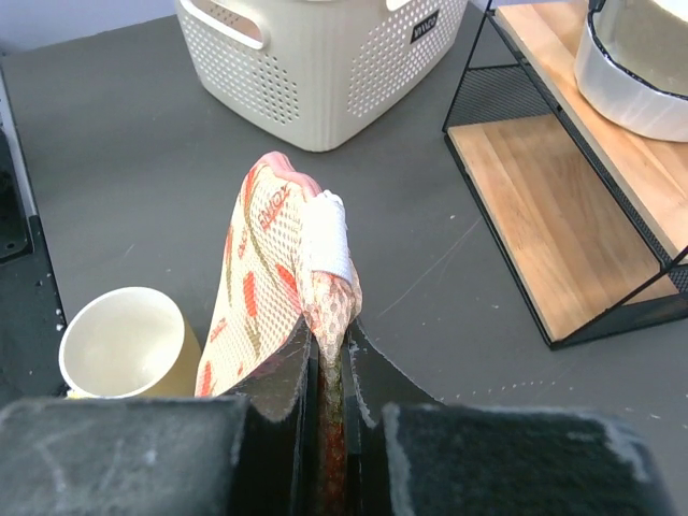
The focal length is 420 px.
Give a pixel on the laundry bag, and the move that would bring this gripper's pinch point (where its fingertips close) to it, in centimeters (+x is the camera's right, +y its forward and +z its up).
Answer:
(263,285), offset (-2.9, 2.6, 1.0)

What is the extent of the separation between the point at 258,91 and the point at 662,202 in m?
0.392

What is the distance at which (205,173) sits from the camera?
491mm

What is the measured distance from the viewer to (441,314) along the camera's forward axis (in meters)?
0.416

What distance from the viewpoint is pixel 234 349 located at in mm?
201

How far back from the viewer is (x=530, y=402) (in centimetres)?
37.6

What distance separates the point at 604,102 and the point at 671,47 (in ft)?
0.156

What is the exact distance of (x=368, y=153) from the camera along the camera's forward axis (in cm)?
51.9

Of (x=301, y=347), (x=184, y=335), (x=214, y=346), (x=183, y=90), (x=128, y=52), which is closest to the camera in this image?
(x=301, y=347)

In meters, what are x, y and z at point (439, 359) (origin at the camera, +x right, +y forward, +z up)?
(0.089, 0.393, -0.091)

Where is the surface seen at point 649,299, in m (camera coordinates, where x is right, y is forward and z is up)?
(0.253, 0.345, -0.031)

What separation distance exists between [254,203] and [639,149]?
29.6cm

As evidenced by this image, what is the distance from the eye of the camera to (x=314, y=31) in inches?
14.41

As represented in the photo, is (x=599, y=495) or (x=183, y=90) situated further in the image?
(x=183, y=90)

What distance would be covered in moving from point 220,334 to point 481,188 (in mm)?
363

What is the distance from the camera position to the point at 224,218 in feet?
1.510

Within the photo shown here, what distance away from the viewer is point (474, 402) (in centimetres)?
37.4

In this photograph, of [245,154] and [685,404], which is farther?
[245,154]

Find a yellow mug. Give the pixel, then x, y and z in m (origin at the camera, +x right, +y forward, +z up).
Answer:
[120,346], at (-0.175, 0.329, -0.067)
